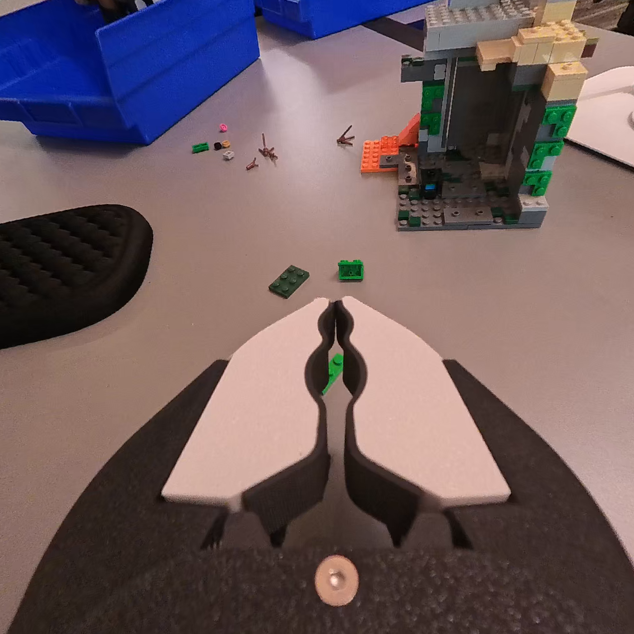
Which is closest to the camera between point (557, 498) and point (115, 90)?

Point (557, 498)

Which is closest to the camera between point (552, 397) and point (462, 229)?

Point (552, 397)

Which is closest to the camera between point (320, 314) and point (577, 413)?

Point (320, 314)

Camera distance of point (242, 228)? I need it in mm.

293 mm

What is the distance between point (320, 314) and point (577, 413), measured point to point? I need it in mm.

136 mm

